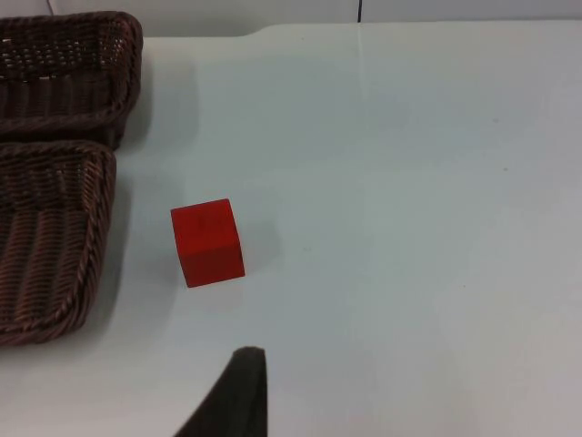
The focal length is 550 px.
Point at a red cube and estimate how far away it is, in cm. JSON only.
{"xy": [206, 242], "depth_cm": 43.2}
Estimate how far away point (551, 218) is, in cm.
50.4
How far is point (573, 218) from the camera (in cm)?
50.3
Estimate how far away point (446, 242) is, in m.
0.488
